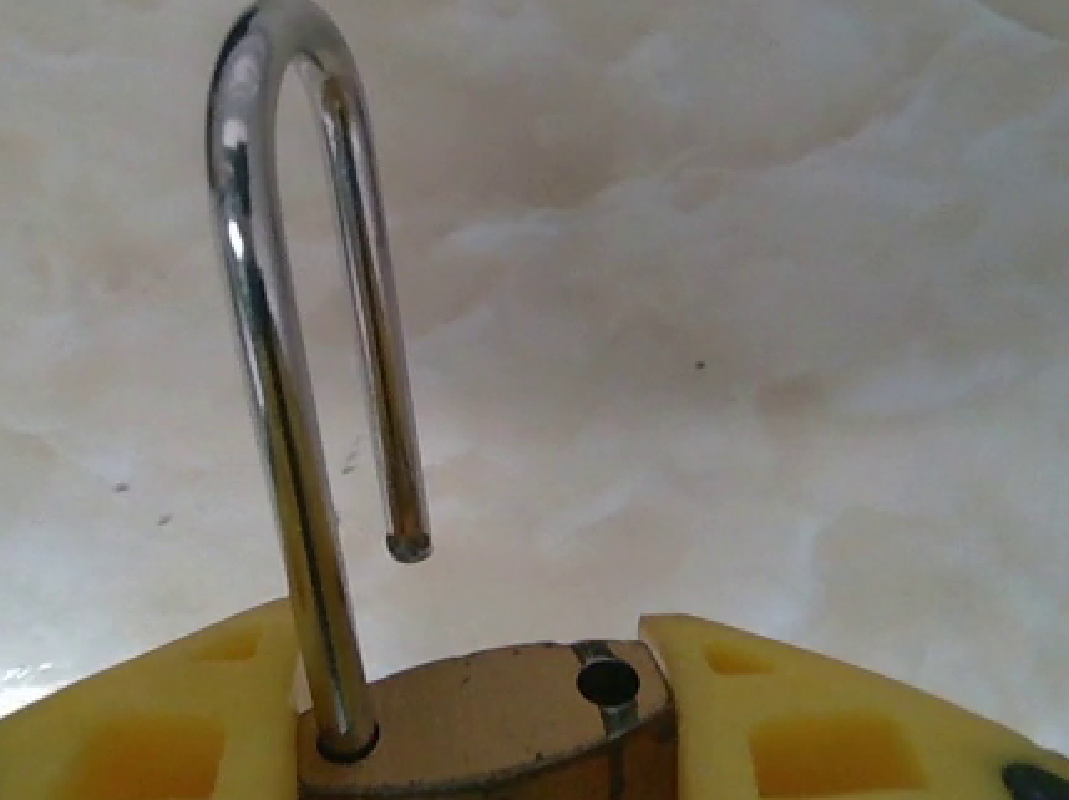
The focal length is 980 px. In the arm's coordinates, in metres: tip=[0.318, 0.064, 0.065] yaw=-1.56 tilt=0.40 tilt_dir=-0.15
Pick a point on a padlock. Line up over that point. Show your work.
Padlock: pixel (482, 768)
Where the gripper would land: (463, 662)
Gap right in the image ≈ 0.000 m
Gap up in the image ≈ -0.001 m
Image right, in the arm's axes = (cos(yaw), sin(yaw)) = (cos(-1.56), sin(-1.56)) = (0.011, -1.000)
Image up, in the arm's axes = (-sin(yaw), cos(yaw)) = (1.000, 0.011)
Move = gap right * image right + gap up * image up = 0.000 * (0.011, -1.000) + (-0.001) * (1.000, 0.011) = (-0.001, 0.000) m
New position = tip + move = (0.318, 0.064) + (-0.001, 0.000) = (0.317, 0.064) m
Length of the move = sqrt((-0.001)^2 + 0.000^2) = 0.001 m
Lined up to begin with (within 0.02 m)? 0.001 < 0.02, so yes
